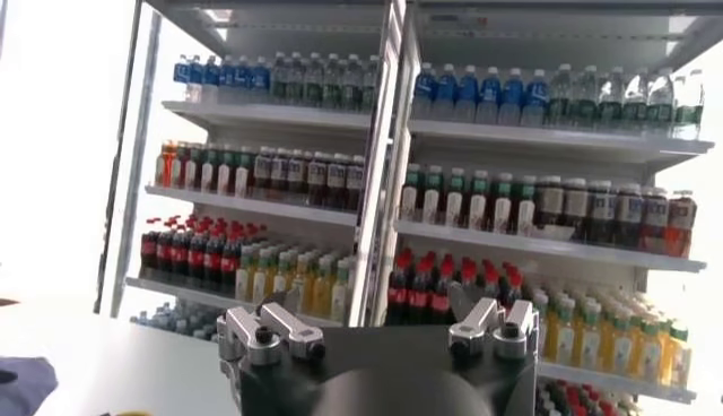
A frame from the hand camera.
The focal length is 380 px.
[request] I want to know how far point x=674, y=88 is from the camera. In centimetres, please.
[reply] 113 cm
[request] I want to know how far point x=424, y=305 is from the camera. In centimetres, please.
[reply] 119 cm
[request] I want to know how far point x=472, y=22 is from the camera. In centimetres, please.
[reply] 136 cm
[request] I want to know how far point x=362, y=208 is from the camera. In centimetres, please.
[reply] 112 cm
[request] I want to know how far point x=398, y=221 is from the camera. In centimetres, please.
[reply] 119 cm
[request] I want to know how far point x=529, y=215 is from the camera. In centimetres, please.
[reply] 116 cm
